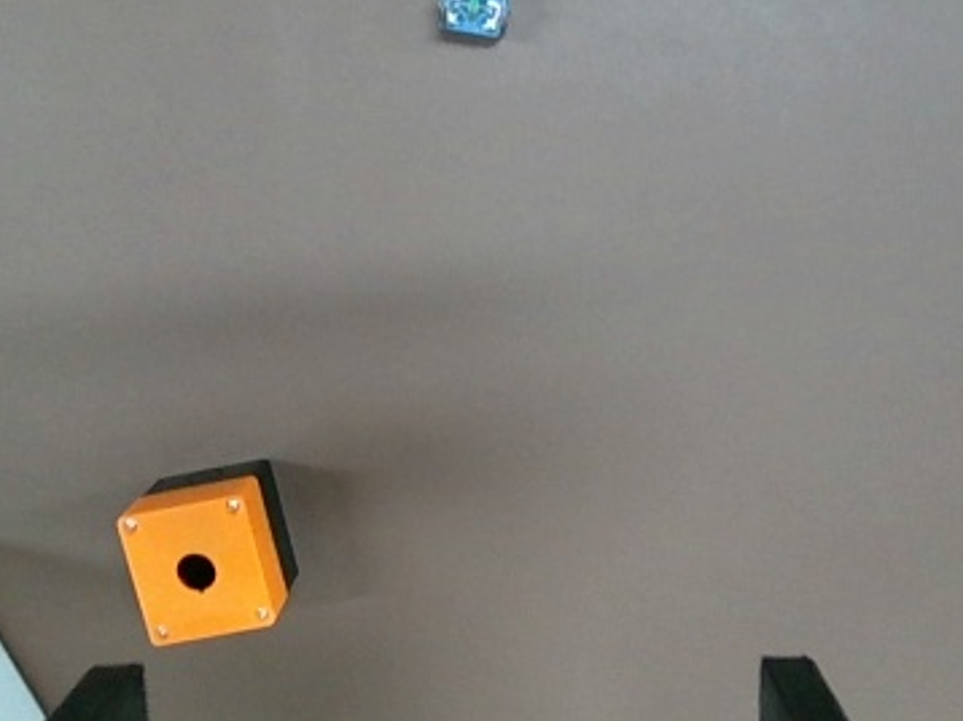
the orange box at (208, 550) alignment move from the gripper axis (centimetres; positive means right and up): -16, -12
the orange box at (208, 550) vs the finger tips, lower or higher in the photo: higher
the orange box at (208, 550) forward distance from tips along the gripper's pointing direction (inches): 16
